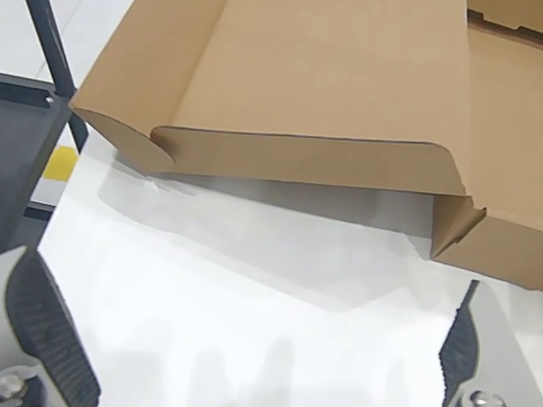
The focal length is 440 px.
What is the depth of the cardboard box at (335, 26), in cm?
31.8
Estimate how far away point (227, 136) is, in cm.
25.0
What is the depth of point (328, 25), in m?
0.34
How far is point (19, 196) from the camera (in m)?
0.49
